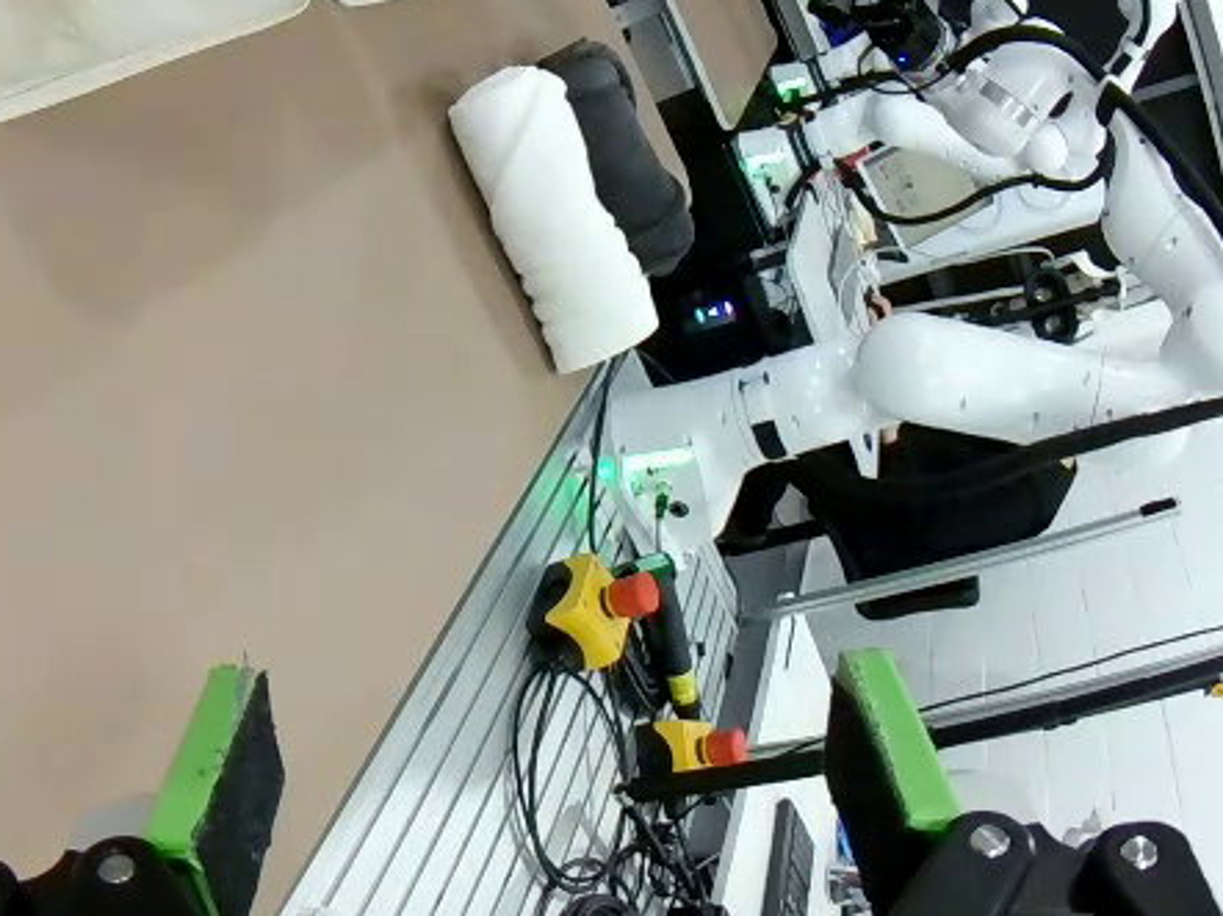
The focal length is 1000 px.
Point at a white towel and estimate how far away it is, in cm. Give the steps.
Location: (518, 134)
Opposite edges: (494, 76), (613, 356)
Size in the image = sqrt((613 - 494)^2 + (356 - 76)^2) = 304 px
Actual size ≈ 20.8 cm
Distance = focal length * actual size / size in the image = 1000 * 20.8 / 304 = 68.4 cm
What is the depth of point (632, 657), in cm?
97.3
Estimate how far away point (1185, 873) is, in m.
0.084
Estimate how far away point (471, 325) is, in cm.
63.2
